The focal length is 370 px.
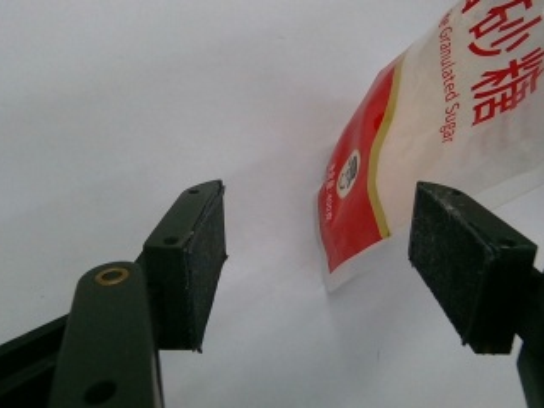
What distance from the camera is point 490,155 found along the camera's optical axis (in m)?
0.10

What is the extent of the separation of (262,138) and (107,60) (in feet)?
0.30

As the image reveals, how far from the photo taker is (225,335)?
0.519 ft

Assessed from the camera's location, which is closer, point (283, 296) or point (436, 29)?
point (436, 29)

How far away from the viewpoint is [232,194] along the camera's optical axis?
186 millimetres

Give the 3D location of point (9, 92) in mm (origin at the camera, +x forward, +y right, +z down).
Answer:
(177, -125, -53)

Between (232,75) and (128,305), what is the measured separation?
7.02 inches

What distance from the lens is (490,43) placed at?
0.12 meters

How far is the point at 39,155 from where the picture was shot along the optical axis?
169mm

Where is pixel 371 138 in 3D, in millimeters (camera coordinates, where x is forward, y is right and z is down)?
(151, 41, -27)

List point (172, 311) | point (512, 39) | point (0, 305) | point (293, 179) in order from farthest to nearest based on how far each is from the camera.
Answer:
point (293, 179)
point (0, 305)
point (512, 39)
point (172, 311)

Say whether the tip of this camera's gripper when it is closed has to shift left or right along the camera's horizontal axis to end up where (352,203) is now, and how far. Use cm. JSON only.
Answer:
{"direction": "right", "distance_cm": 1.9}

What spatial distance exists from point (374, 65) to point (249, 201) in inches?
5.57

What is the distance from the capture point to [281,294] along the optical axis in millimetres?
172

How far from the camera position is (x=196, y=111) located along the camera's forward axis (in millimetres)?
200

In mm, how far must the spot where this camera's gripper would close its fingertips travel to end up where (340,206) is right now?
48

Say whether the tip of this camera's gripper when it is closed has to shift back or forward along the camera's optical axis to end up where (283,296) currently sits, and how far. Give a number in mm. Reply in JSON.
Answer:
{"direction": "forward", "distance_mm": 60}

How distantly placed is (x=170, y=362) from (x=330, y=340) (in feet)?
0.23

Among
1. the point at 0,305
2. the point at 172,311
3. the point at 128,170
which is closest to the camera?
the point at 172,311

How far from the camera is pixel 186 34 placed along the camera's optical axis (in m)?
0.22

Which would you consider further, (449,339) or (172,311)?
(449,339)

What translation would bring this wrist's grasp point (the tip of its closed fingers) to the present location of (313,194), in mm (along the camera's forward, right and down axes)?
(87, 10, -7)

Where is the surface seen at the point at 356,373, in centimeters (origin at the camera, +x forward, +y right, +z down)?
(16.6, 3.8, 7.7)

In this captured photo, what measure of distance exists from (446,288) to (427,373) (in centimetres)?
11.6

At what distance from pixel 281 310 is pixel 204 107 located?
4.48 inches

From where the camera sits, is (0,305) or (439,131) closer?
(439,131)

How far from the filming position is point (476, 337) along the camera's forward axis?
0.07m
